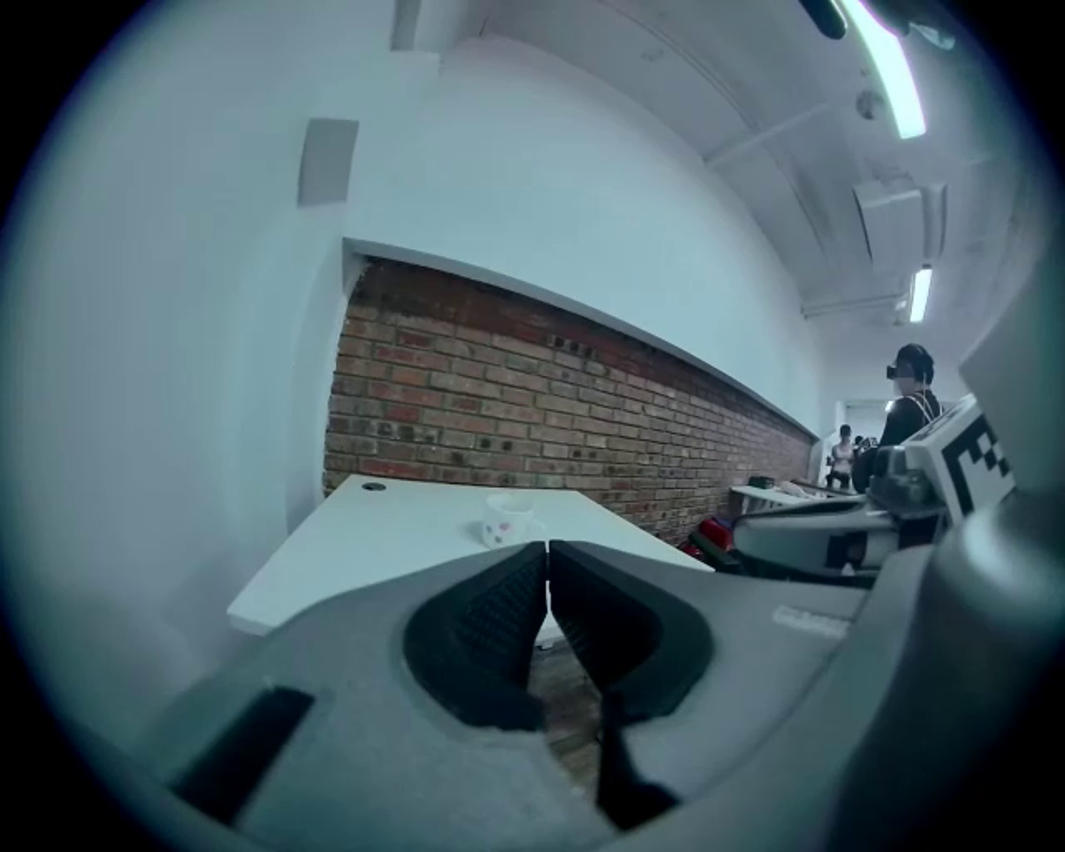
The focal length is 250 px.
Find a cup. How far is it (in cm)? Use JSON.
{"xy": [508, 525], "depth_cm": 44.2}
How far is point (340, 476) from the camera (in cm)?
65.6
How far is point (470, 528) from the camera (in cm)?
52.3
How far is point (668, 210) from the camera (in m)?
0.933
